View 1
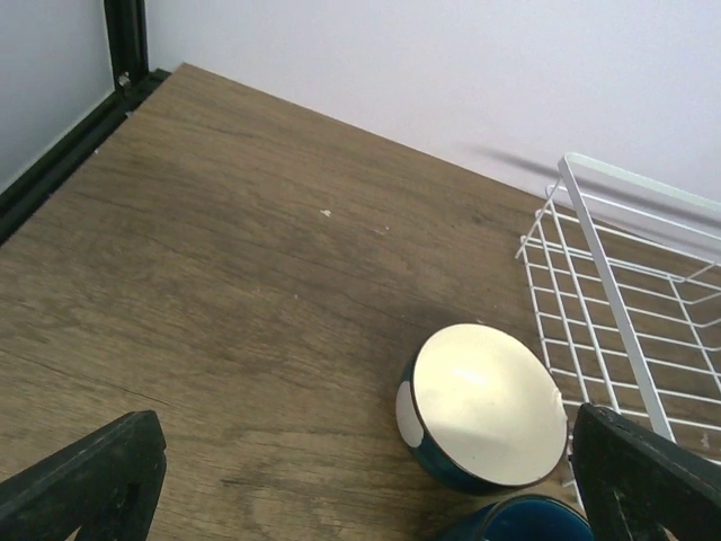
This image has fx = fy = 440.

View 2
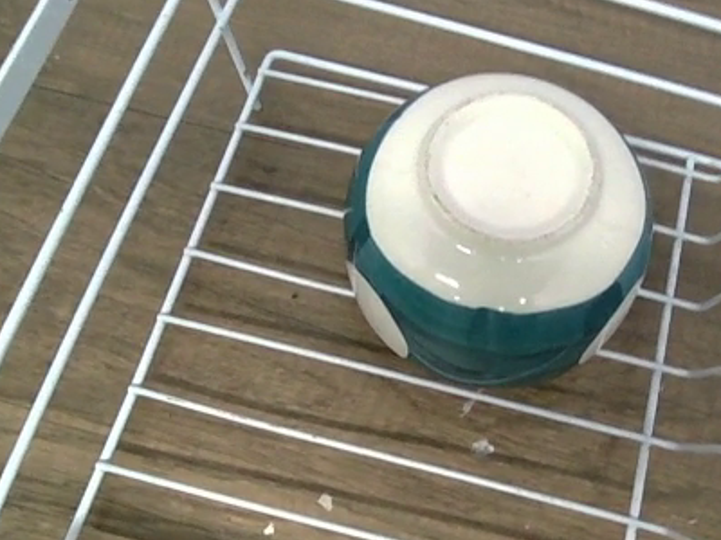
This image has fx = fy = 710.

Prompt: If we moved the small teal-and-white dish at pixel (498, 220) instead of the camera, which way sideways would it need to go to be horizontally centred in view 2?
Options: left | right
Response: left

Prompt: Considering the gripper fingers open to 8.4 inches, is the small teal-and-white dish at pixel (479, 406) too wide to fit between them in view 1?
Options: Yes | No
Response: No

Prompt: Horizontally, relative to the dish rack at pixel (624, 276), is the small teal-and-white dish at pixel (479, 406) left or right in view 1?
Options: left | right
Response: left

